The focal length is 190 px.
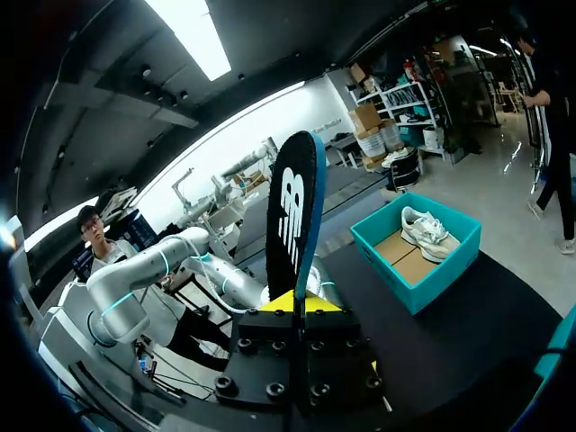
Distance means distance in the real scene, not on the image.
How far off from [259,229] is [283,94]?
3954 mm

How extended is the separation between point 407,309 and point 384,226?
361mm

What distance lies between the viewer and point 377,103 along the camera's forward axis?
3542mm

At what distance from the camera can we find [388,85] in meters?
2.578

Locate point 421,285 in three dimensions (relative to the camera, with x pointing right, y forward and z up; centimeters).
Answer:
(28.3, 35.8, -15.0)

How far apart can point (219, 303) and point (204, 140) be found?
3980 millimetres

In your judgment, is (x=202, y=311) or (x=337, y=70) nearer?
(x=202, y=311)

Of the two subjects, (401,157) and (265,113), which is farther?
(265,113)

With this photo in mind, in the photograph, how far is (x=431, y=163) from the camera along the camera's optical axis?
257.7cm

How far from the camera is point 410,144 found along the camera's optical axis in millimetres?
2968

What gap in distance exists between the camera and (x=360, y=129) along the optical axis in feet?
7.862

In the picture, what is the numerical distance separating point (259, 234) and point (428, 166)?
2.889 metres

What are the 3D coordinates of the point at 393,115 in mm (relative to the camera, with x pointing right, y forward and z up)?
(1946, 3155, 2214)

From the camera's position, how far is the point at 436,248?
18.83 inches

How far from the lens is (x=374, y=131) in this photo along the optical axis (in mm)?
2292

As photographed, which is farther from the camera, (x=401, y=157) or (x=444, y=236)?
(x=401, y=157)

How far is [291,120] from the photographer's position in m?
4.153
